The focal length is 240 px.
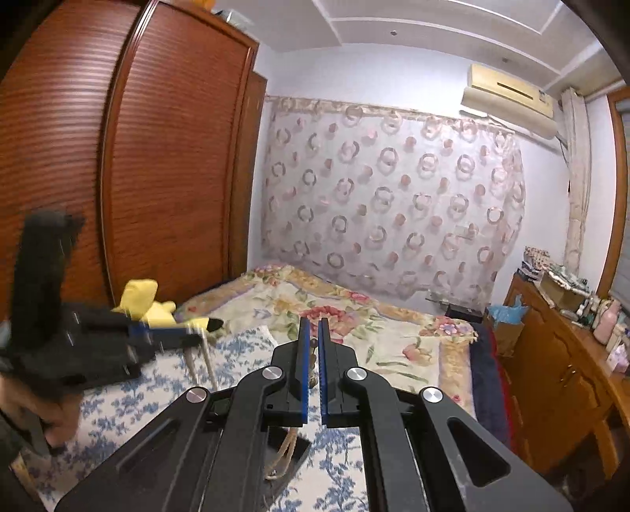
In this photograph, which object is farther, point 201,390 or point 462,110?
point 462,110

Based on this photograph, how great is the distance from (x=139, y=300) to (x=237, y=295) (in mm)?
598

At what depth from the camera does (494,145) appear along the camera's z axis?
134.8 cm

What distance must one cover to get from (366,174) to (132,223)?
5.527 feet

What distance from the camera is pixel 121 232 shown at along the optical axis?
68.0 centimetres

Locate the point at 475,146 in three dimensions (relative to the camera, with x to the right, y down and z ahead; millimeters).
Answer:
(1269, -940, 1427)

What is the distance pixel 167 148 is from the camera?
0.767 meters

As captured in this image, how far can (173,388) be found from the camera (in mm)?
343

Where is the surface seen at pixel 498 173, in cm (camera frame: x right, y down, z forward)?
(145.7, -72.8, 139.8)

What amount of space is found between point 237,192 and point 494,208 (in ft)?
6.128

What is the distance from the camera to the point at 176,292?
1.036m

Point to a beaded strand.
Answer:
(313, 357)

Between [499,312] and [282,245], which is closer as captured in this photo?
[499,312]

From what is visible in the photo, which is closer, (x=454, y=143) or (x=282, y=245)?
(x=454, y=143)

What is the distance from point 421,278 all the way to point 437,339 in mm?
945

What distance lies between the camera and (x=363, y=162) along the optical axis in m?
1.821

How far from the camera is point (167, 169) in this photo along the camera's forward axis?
31.75 inches

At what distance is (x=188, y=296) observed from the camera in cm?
112.1
